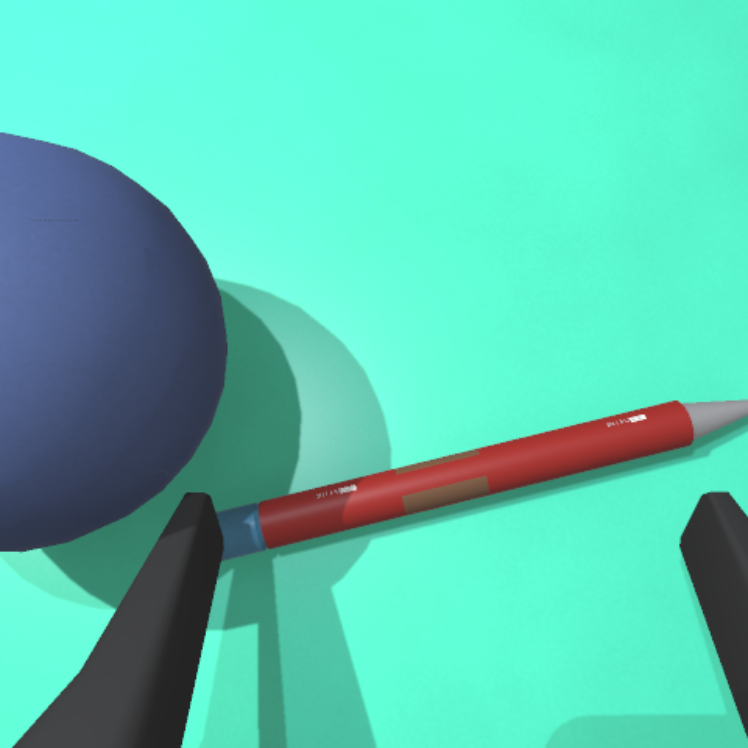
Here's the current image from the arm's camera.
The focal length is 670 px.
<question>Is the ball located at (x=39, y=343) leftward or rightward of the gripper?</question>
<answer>left</answer>
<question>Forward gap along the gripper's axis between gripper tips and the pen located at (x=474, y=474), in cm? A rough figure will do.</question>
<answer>1</answer>
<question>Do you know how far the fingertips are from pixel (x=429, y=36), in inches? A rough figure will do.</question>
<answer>5</answer>
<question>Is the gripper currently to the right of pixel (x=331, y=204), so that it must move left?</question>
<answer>yes</answer>
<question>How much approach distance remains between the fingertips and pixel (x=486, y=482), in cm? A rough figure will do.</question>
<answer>1</answer>
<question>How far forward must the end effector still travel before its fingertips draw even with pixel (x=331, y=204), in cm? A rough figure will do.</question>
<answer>7</answer>
